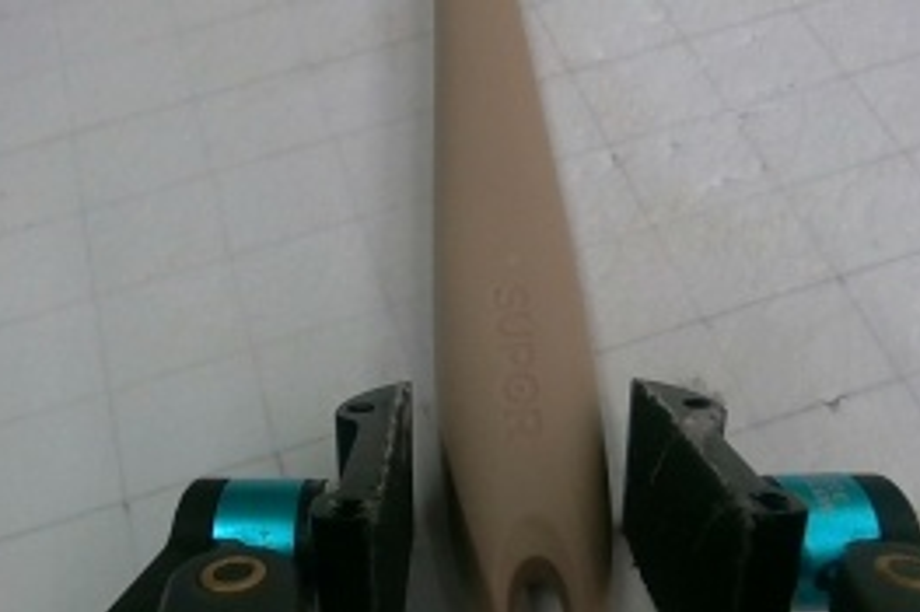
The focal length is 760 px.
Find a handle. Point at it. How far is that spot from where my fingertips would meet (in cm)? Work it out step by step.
Where the fingertips would meet: pixel (504, 463), depth: about 11.2 cm
Handle: pixel (512, 354), depth: about 9.4 cm
Forward = object depth - fingertip depth = 9.4 - 11.2 = -1.8 cm
Right of the fingertips: about 0.0 cm
Down from the fingertips: about -1.4 cm
Distance = sqrt(forward^2 + right^2 + down^2) = sqrt((-1.8)^2 + 0.0^2 + (-1.4)^2) = 2.3 cm
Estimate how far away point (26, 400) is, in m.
0.12
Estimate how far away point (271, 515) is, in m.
0.07
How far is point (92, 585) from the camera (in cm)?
11.2
